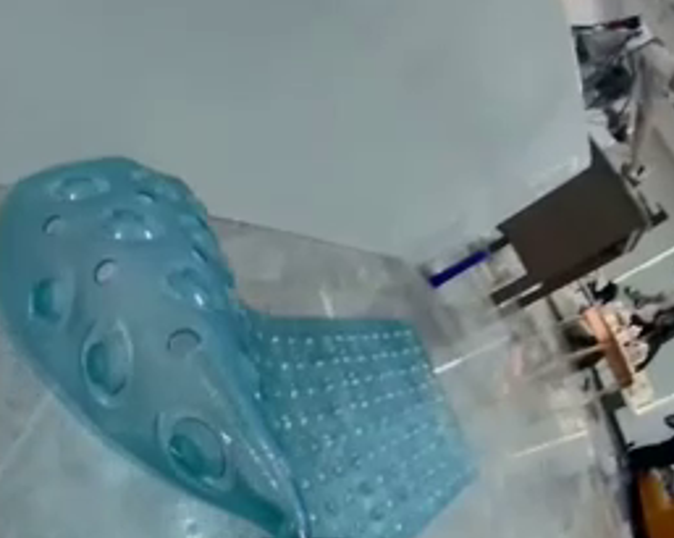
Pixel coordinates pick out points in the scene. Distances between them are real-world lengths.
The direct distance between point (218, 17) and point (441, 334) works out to 921 mm.
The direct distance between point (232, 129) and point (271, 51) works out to 108 mm.
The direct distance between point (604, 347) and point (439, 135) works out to 2894 mm.
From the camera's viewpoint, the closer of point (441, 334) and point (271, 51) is point (271, 51).
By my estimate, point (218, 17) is 336 mm from the camera.
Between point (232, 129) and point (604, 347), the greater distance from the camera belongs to point (604, 347).
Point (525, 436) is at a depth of 1250 mm.
